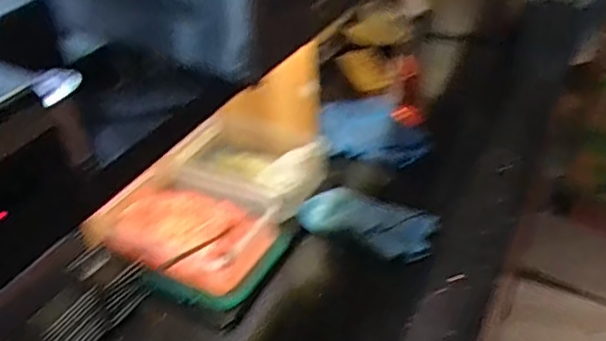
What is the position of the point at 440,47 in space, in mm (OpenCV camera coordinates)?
(372, -332, 1539)

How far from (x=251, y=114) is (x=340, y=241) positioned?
29.1 centimetres

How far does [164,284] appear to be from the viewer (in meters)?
0.82

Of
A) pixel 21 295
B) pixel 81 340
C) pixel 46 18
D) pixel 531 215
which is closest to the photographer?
pixel 21 295

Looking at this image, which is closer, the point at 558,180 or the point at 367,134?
the point at 367,134

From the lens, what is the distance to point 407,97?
3.836 ft

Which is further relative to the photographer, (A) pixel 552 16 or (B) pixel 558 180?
(B) pixel 558 180

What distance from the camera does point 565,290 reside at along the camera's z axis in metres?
1.85

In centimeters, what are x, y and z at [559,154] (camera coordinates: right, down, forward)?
(92.4, -5.9, 205.6)

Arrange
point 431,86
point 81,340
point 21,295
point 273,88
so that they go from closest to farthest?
1. point 21,295
2. point 81,340
3. point 273,88
4. point 431,86

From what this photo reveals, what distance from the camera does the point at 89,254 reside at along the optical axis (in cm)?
82.3

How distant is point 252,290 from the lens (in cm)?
84.2

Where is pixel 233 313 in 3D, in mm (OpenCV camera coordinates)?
(-99, 205, 812)

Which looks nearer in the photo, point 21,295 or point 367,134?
point 21,295

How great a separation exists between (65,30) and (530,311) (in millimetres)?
1571

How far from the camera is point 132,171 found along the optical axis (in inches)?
23.06

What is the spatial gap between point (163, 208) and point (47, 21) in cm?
37.0

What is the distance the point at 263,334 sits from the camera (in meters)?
0.79

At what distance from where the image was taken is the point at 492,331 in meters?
1.67

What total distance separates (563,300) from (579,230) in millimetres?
299

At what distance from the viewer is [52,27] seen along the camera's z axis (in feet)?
2.06

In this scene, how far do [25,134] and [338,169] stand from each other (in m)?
0.74

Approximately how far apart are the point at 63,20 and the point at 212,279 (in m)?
0.39
